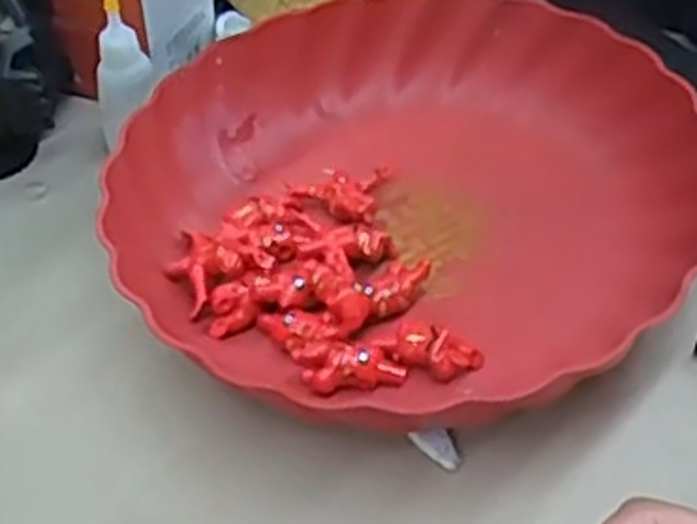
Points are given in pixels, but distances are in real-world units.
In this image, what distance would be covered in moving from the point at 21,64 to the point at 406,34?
0.596ft

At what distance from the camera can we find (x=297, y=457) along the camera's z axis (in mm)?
387

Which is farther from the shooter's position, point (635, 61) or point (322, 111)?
point (322, 111)

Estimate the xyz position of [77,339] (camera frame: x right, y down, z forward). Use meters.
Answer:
(-0.107, 0.030, 0.429)

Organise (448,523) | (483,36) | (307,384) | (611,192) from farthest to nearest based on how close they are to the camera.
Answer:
(483,36) > (611,192) > (307,384) > (448,523)

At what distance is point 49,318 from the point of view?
0.436m

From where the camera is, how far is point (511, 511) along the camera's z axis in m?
0.366

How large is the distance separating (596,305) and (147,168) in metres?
0.200

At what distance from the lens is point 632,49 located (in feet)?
1.529

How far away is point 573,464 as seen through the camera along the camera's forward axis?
380 millimetres

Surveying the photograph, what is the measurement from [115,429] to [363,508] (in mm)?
98

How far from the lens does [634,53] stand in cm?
46.6

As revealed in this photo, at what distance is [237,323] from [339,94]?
0.488ft

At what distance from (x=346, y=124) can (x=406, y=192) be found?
62mm

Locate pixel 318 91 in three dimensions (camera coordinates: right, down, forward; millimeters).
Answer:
(-15, -85, 521)

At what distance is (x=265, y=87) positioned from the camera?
512mm

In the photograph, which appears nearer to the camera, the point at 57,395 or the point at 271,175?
the point at 57,395

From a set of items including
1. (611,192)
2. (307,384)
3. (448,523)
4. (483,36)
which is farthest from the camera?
(483,36)

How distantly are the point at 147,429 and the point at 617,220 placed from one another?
8.49 inches

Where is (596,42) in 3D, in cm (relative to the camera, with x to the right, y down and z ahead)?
(11.5, -10.2, 47.8)

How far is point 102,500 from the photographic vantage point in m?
0.382

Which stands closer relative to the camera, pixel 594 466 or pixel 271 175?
pixel 594 466

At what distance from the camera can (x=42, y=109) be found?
0.491 metres
